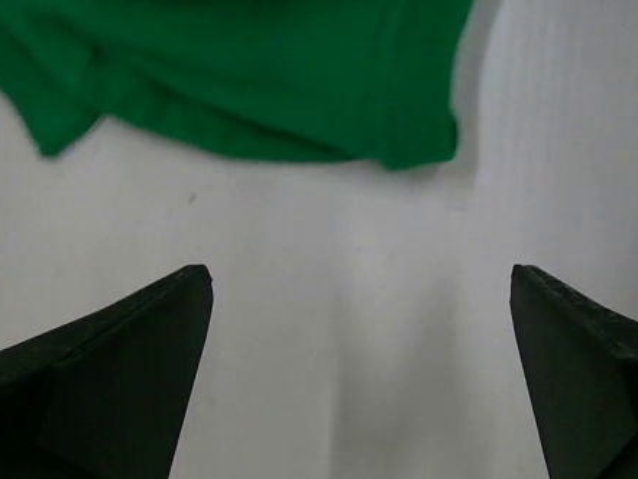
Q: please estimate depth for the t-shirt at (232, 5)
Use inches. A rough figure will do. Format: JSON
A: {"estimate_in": 7}
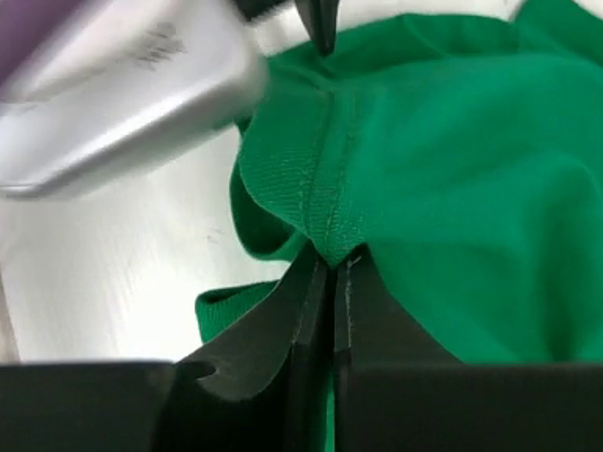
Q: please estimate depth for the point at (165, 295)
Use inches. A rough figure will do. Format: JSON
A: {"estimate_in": 12}
